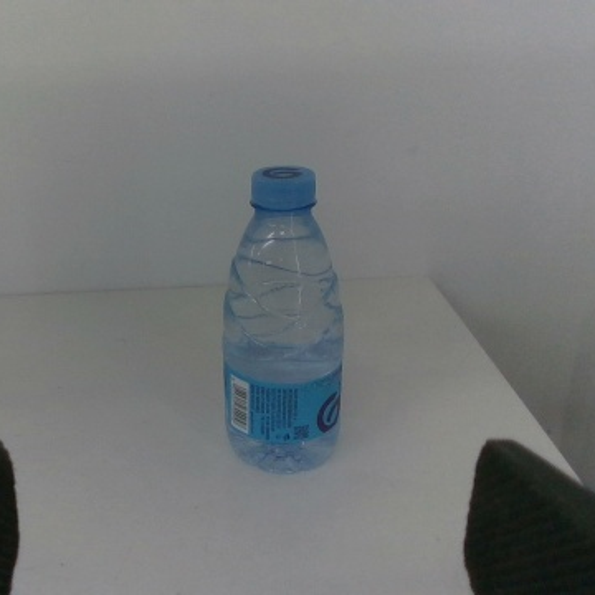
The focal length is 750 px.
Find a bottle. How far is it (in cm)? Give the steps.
Position in the image: (281, 339)
Edges: (225, 319), (342, 319)
Size in the image = 342 - 225 = 117 px
True size ≈ 6.4 cm
Distance = focal length × true size / size in the image = 750 × 6.4 / 117 = 41.0 cm
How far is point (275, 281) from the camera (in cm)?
38.4
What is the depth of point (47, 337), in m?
0.582
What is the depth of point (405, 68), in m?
0.581
